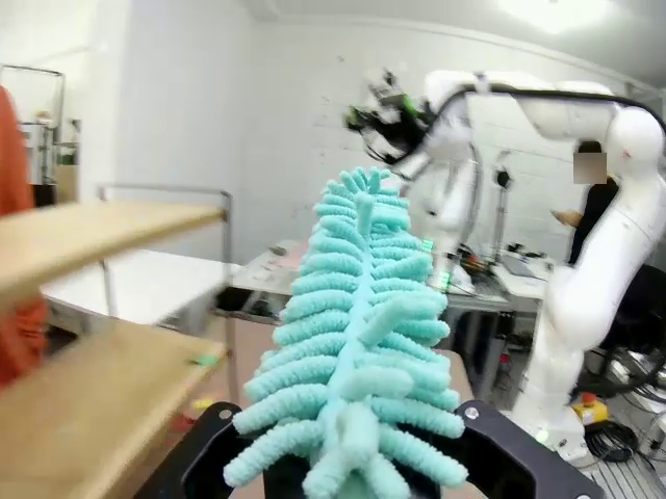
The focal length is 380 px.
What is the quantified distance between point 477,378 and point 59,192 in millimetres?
2720

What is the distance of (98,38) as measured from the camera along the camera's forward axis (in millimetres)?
1444

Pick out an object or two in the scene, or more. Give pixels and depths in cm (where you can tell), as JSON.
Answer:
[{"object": "shelf boards", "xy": [83, 415], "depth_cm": 29.1}, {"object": "duster", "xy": [358, 344]}]

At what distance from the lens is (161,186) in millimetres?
2090

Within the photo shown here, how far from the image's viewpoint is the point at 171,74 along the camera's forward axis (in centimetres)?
194.6

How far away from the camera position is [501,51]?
2864 millimetres

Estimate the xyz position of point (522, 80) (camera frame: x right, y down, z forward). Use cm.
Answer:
(39.2, -36.3, 65.8)

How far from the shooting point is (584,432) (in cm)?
62.3

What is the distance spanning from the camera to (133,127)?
1.712 meters

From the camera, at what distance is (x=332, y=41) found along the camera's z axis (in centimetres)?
304.7

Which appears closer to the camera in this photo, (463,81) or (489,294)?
(463,81)

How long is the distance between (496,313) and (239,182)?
255.5 cm

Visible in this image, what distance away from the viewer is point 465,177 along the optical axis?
1.600 m

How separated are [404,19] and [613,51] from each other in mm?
2030

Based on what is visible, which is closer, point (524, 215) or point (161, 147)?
point (161, 147)

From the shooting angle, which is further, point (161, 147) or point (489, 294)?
point (161, 147)

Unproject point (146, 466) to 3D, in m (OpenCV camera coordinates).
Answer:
(-0.260, 0.292, 0.418)

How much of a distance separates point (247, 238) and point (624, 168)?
320.5 centimetres
